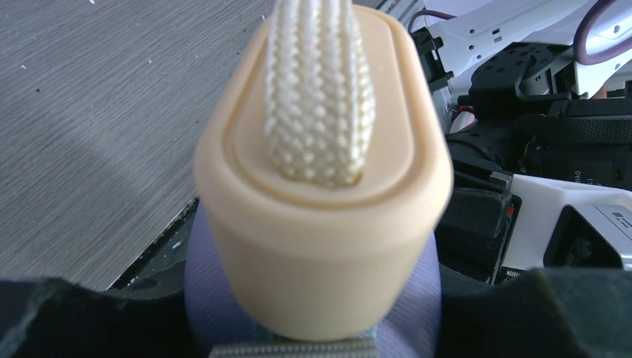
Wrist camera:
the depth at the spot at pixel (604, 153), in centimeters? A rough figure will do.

18 cm.

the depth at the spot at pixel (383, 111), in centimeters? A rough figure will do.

6 cm.

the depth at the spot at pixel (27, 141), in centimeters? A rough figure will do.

25 cm.

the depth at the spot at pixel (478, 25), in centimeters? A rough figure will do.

38 cm.

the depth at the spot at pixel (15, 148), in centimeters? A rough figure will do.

24 cm.

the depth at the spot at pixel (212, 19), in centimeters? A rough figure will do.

35 cm.

